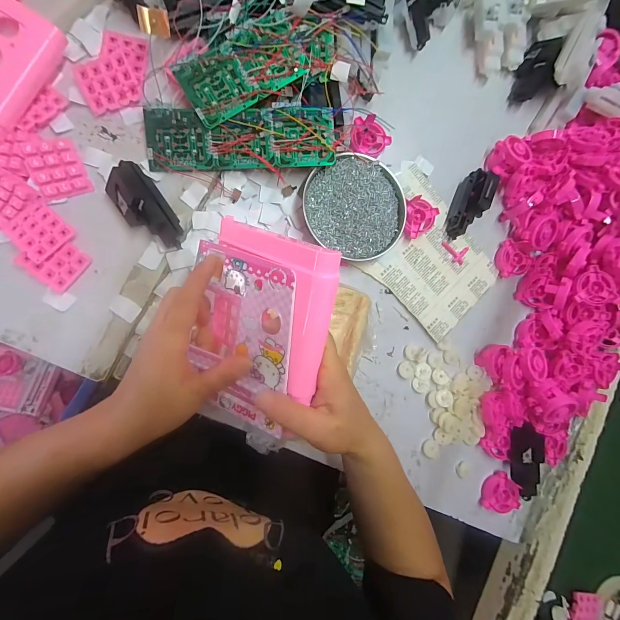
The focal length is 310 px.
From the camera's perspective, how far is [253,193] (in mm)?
388

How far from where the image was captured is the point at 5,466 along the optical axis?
0.832 feet

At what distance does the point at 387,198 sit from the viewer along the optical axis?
40.6 cm

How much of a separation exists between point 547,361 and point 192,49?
1.959 ft

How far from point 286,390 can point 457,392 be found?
290 millimetres

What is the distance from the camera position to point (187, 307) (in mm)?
249

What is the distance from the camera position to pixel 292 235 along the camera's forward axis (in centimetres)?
39.6

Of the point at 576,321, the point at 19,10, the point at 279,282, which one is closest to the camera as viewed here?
the point at 279,282

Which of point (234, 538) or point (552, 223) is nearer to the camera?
point (234, 538)

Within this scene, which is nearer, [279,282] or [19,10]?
[279,282]

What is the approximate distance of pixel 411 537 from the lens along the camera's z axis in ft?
1.039

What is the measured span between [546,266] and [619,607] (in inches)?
20.86

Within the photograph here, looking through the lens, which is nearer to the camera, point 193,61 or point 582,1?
point 193,61

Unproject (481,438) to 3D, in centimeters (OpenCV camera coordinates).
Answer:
(24.3, 18.2, 43.6)

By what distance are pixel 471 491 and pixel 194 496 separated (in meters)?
0.377

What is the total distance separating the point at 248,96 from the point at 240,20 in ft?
0.250

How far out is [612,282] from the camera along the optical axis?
1.358 feet

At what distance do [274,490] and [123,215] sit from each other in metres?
0.387

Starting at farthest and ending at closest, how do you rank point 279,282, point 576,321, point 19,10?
1. point 576,321
2. point 19,10
3. point 279,282

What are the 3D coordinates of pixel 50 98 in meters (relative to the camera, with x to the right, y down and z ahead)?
(-0.287, -0.234, 0.341)

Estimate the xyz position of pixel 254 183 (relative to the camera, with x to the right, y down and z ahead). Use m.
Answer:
(-0.070, -0.161, 0.389)

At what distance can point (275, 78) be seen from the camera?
358 mm

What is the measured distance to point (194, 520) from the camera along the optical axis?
9.36 inches
